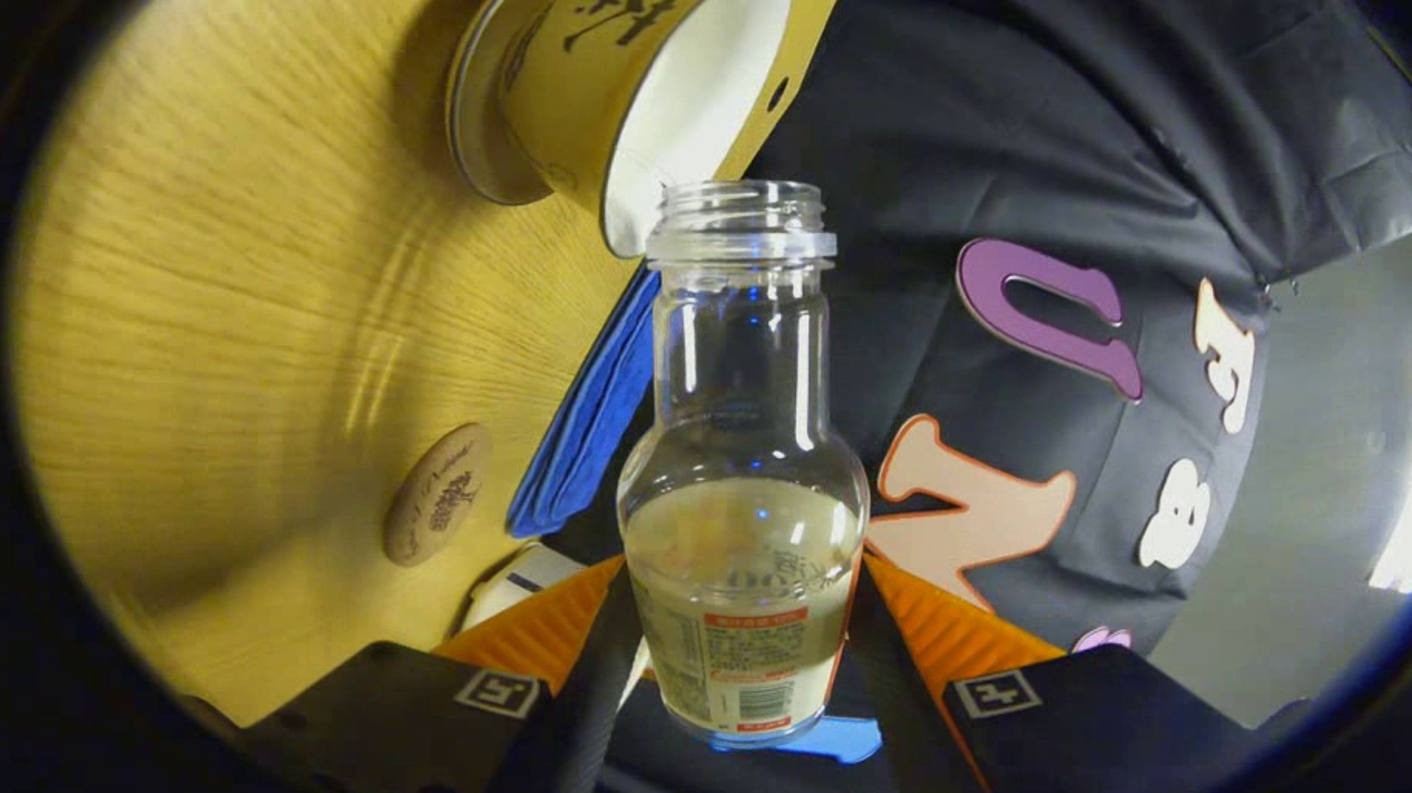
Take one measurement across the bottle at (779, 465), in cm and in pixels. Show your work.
Physical span ≈ 5.2 cm
Edges: (636, 447), (865, 477)
Apparent span = √((865 - 636)² + (477 - 447)²) = 231 px
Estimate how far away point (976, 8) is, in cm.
61.1
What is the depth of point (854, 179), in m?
0.69
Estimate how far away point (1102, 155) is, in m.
0.70
